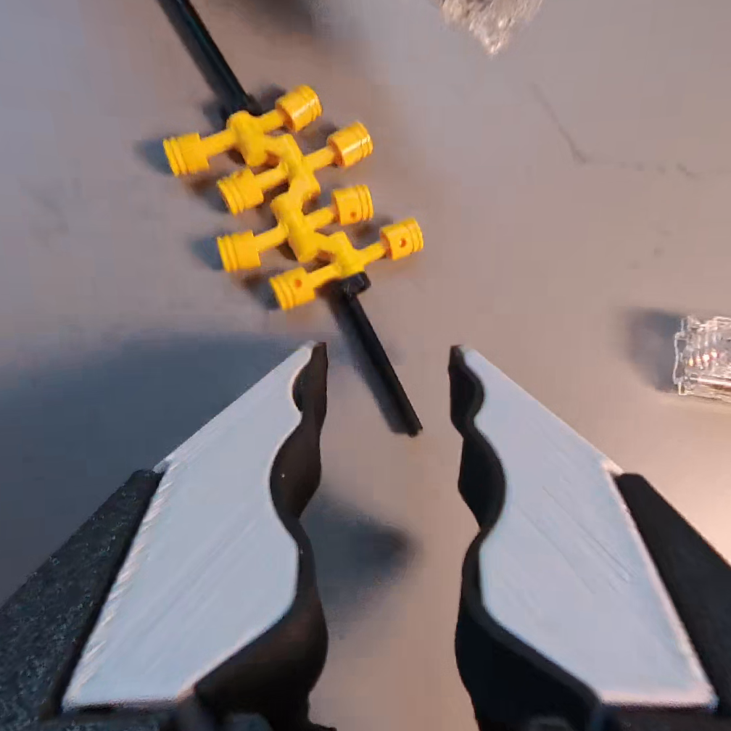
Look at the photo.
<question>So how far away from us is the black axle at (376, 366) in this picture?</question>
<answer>~0.165 meters.</answer>
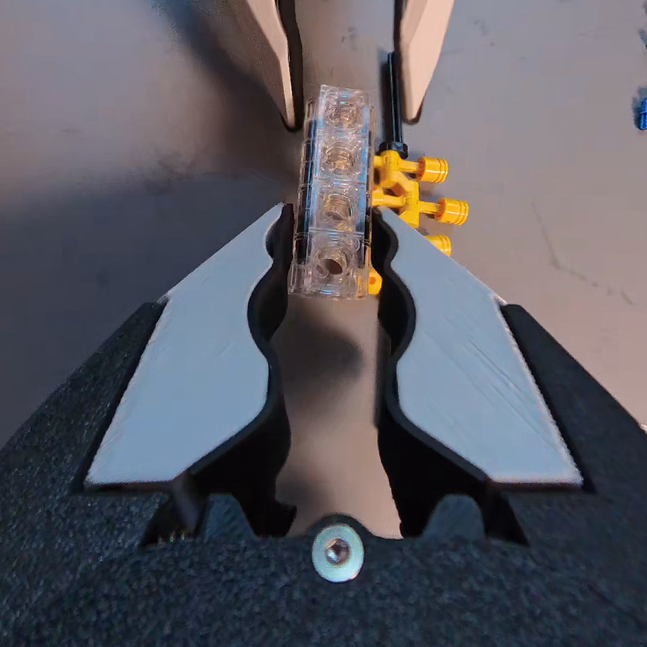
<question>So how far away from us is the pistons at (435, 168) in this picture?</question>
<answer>~0.166 meters.</answer>
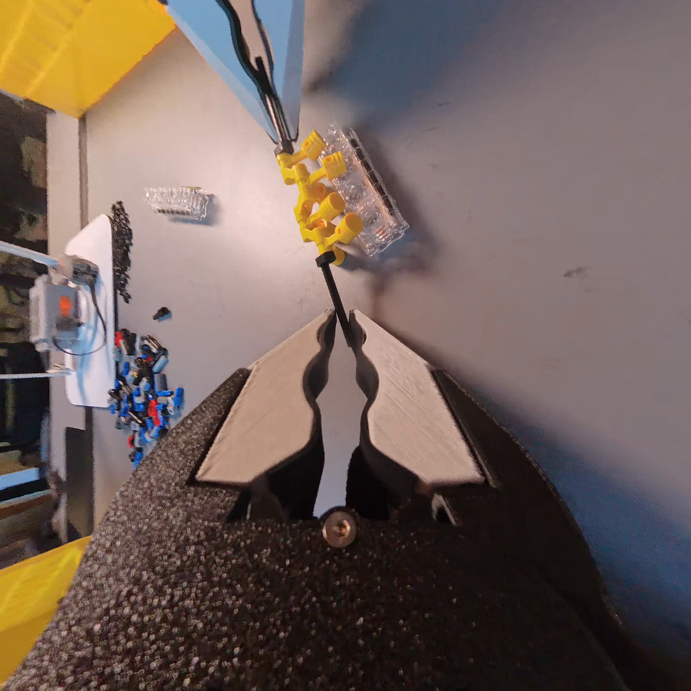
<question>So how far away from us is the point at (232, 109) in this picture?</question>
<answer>~0.220 meters.</answer>
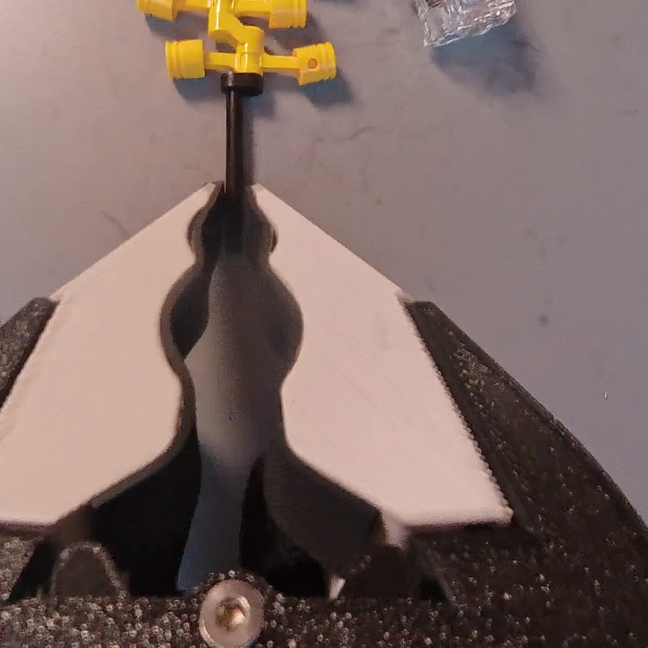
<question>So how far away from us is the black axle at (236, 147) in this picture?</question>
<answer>~0.145 meters.</answer>
